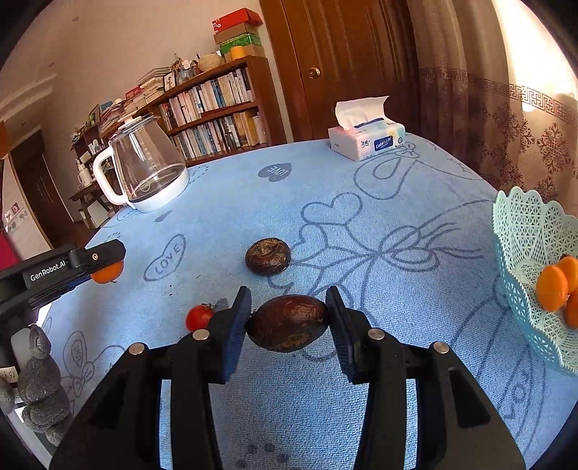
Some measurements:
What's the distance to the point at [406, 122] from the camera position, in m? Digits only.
1.026

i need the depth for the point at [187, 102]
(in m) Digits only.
1.125

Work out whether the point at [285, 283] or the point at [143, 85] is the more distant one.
point at [143, 85]

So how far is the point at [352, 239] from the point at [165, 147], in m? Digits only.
0.402

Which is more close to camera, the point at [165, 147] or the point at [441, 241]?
point at [441, 241]

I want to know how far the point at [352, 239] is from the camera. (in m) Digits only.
0.219

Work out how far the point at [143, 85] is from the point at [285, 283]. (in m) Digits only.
1.636

